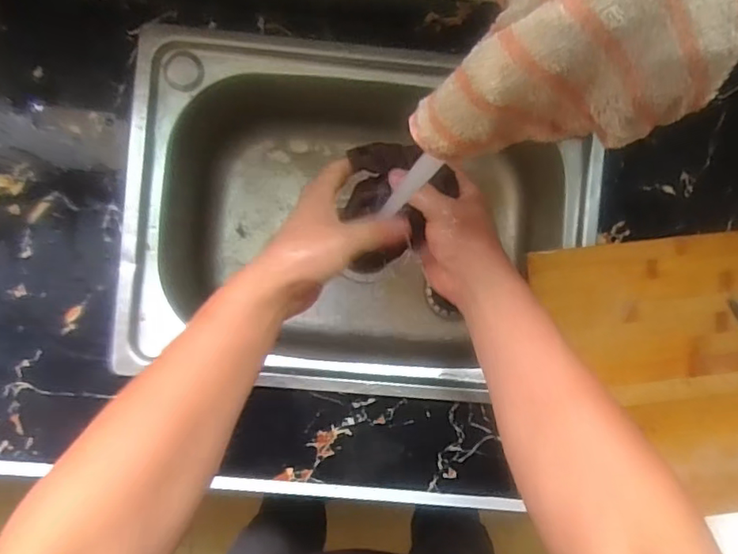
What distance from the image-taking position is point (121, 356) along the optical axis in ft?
1.851

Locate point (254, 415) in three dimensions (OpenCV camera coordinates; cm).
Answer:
(-13.6, 16.5, 68.1)

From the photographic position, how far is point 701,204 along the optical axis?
1.924 feet

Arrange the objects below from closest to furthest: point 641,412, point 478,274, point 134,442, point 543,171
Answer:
point 134,442 → point 478,274 → point 641,412 → point 543,171

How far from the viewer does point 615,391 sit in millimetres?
557

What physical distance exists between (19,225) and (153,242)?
0.120 m

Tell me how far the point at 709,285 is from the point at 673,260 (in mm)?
43

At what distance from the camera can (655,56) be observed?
25.4 cm

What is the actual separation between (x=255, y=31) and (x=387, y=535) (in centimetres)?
104.4

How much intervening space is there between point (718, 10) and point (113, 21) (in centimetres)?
50.7

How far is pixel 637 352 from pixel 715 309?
9.0cm

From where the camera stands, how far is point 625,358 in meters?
0.556

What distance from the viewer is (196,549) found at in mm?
1335

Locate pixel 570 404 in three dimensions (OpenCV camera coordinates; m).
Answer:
(0.131, 0.083, 0.361)

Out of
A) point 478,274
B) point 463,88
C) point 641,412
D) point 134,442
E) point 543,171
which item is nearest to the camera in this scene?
point 463,88

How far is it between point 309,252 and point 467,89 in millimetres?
178

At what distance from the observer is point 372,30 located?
56.9cm

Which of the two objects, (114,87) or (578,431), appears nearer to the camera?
(578,431)

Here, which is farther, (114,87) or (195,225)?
(195,225)

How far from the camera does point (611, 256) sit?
0.554 m

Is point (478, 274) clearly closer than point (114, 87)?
Yes

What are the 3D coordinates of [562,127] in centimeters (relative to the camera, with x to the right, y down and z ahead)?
(10.4, -8.0, 30.9)

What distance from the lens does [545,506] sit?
1.162 feet
